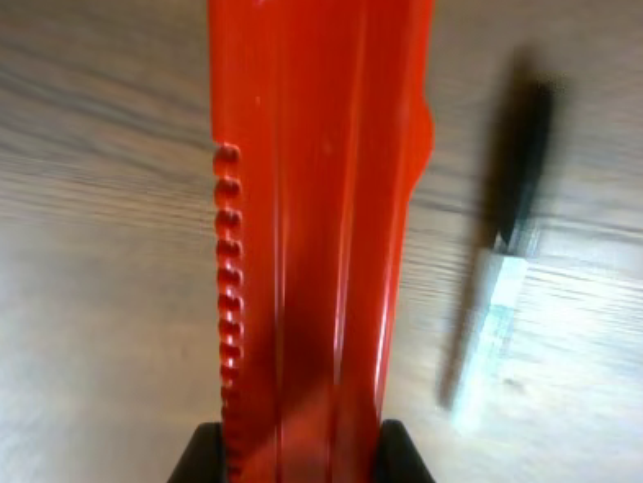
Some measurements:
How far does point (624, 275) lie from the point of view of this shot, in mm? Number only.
185
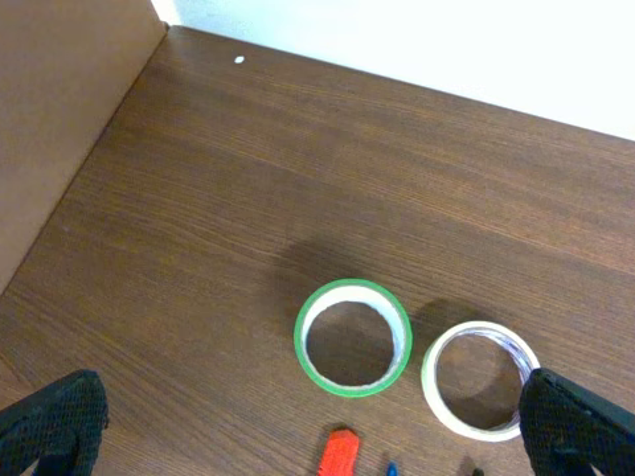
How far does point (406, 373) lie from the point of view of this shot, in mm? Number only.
365
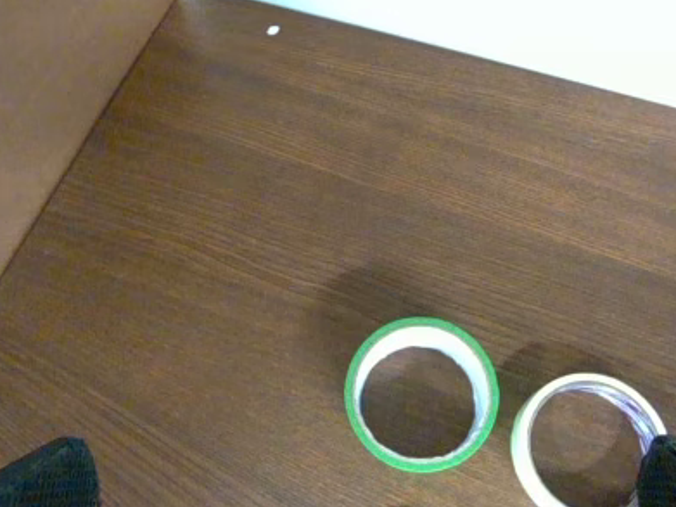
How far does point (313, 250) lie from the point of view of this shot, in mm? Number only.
423
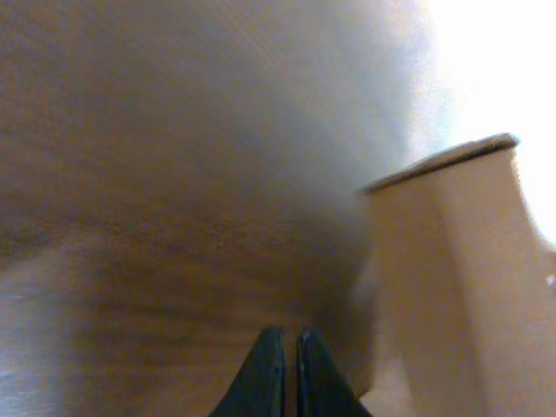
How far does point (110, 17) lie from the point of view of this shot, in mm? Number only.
90
